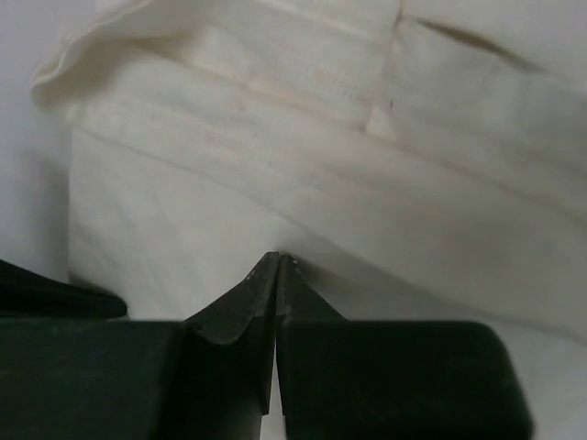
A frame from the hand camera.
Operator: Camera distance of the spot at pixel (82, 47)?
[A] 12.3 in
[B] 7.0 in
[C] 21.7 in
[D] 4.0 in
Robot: [B] 7.0 in
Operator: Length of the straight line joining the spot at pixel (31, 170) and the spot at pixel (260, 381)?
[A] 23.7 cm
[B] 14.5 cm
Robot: [A] 23.7 cm
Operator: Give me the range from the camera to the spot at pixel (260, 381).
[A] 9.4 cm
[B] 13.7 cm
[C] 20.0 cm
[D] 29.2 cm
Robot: [A] 9.4 cm
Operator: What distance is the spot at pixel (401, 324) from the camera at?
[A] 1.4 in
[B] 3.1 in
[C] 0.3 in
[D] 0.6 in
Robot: [A] 1.4 in
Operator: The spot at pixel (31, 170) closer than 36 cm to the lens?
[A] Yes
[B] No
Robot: [A] Yes
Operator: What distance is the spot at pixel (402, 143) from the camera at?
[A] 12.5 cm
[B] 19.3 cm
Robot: [A] 12.5 cm
